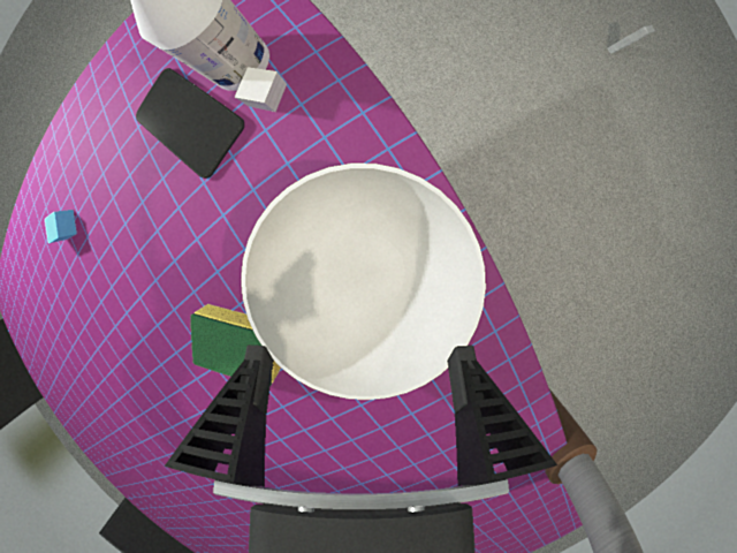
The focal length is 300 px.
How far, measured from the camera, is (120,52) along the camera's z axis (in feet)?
0.719

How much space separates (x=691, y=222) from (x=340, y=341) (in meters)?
2.243

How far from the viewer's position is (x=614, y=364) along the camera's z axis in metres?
1.290

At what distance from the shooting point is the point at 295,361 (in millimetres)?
238

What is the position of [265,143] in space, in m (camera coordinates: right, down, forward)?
(-0.098, -0.126, 0.253)

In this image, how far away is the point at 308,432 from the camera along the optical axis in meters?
0.328

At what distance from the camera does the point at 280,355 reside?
23.0cm

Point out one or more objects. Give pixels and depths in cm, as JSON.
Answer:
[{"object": "bottle", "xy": [204, 37], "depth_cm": 14.0}, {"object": "phone", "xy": [189, 122], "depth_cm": 24.0}, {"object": "sponge", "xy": [222, 339], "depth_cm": 26.3}, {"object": "cube", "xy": [261, 89], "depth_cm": 21.2}, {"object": "bowl", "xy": [363, 281], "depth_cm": 27.6}]

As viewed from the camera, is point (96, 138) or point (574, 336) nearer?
point (96, 138)

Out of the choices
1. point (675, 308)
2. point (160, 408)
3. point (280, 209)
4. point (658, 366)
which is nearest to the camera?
point (280, 209)

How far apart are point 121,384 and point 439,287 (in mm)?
484

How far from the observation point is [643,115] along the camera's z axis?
0.954 meters

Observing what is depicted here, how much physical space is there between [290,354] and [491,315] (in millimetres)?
196

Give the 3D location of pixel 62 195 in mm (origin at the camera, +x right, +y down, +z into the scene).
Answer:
(-460, -122, 267)

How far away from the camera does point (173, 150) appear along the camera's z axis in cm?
24.7

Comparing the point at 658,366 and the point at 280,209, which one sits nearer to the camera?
the point at 280,209

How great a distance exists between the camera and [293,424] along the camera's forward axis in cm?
32.6

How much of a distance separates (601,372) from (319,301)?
181.7 centimetres
